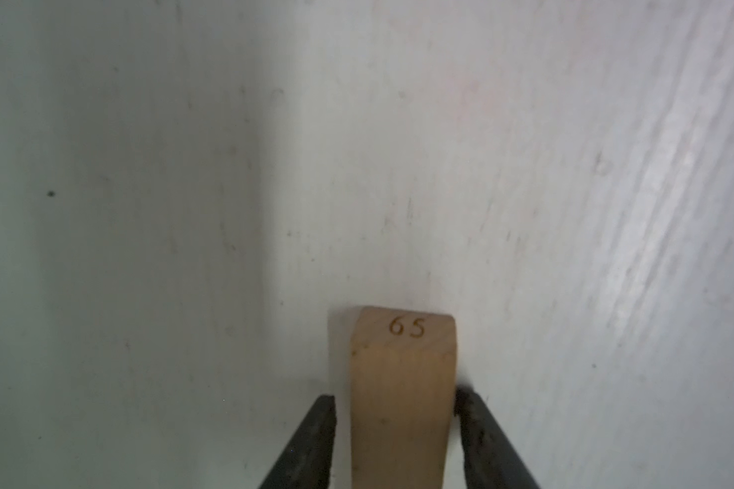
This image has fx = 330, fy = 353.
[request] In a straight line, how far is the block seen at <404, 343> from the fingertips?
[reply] 1.2 in
